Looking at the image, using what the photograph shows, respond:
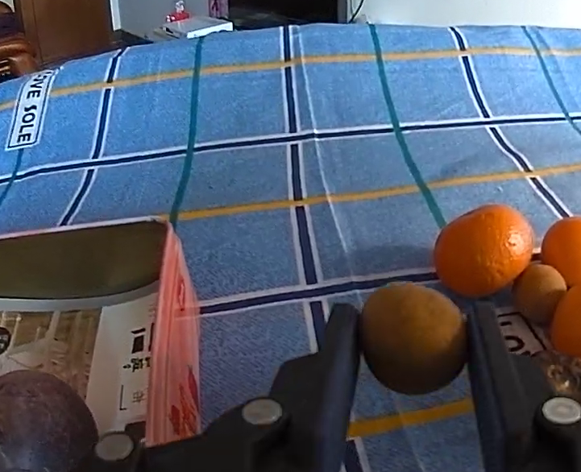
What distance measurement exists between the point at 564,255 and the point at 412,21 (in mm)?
1493

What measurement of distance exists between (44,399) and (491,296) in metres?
0.191

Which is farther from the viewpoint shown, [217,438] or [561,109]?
[561,109]

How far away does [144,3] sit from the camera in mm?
3375

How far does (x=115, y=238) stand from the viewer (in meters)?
0.218

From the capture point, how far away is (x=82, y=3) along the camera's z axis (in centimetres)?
373.1

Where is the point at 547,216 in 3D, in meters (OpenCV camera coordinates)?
(0.151, -0.010, 0.264)

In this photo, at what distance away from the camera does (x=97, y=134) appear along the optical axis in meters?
0.370

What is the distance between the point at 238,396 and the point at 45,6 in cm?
442.2

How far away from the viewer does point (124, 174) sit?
34.2 centimetres

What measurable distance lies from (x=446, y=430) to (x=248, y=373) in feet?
0.268

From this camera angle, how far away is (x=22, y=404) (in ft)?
0.449

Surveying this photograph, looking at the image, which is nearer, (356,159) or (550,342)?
(550,342)

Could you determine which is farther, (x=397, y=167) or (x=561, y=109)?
(x=561, y=109)

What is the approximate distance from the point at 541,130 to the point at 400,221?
0.177m

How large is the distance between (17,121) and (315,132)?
10.47 inches

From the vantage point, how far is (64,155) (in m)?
0.362

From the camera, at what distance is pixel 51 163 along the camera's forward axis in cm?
35.8

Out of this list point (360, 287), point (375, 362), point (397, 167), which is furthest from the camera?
point (397, 167)

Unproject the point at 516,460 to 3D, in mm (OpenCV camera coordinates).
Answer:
(34, 37, 67)

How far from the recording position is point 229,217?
0.290 metres

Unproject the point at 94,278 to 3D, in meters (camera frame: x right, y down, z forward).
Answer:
(-0.099, 0.022, 0.233)

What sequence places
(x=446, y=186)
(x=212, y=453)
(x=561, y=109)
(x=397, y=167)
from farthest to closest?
(x=561, y=109)
(x=397, y=167)
(x=446, y=186)
(x=212, y=453)
